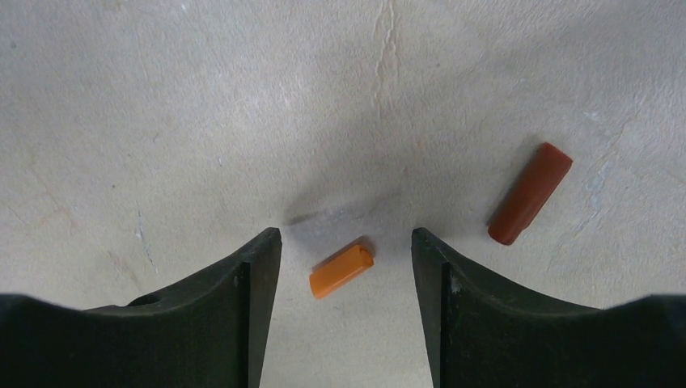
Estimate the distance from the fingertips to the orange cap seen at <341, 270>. 17 millimetres.
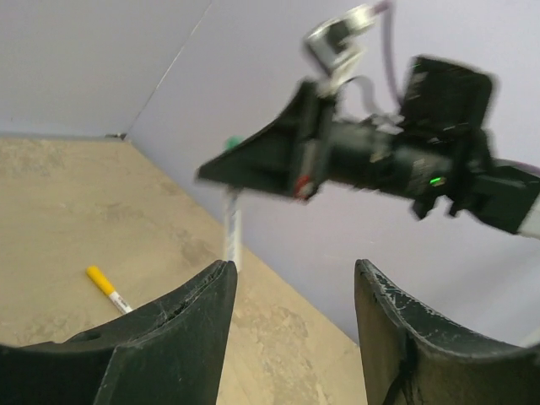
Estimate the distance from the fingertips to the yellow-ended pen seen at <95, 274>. 375 millimetres.
